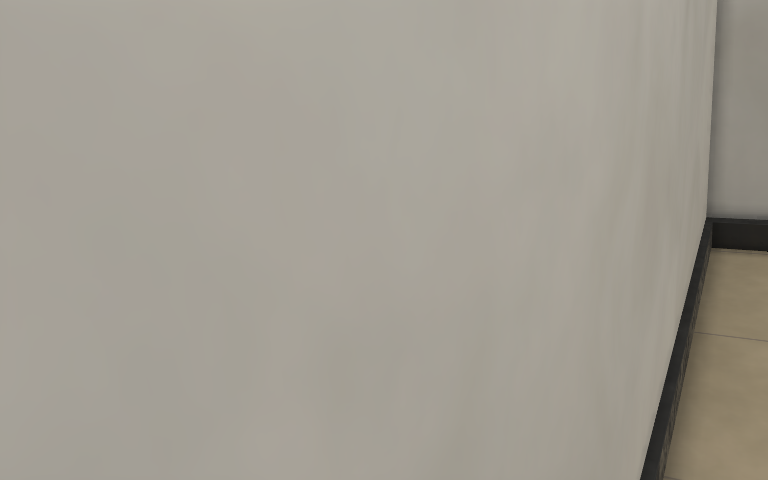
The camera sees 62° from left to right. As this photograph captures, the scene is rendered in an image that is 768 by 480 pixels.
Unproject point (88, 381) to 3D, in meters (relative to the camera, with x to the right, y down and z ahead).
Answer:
(-0.061, 0.029, 0.132)

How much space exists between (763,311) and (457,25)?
1.502 metres

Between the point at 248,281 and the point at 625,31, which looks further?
the point at 625,31

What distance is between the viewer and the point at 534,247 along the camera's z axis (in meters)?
0.400

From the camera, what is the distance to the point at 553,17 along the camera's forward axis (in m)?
0.403

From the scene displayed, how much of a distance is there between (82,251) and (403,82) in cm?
14.4

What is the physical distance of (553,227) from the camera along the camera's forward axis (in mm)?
436

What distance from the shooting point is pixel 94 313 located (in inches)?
5.22

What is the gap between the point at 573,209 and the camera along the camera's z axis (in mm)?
481

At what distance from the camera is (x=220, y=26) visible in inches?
6.21

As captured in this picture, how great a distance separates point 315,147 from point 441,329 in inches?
4.80

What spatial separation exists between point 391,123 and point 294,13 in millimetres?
63

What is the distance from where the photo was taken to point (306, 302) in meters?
0.196

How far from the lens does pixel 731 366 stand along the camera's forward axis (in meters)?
1.304

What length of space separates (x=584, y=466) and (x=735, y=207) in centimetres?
152.1

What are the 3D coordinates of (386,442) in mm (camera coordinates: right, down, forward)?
(1, 78, 247)

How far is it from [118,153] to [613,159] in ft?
1.781

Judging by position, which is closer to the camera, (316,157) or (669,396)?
(316,157)

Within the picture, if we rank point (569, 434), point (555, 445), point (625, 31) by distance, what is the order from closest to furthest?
point (555, 445), point (569, 434), point (625, 31)

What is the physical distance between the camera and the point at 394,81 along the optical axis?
23.4cm

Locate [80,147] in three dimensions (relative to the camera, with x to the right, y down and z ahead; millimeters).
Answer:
(-60, -18, 127)

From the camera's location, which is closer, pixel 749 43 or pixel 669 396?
pixel 669 396

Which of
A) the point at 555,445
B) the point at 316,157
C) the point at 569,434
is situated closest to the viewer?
the point at 316,157
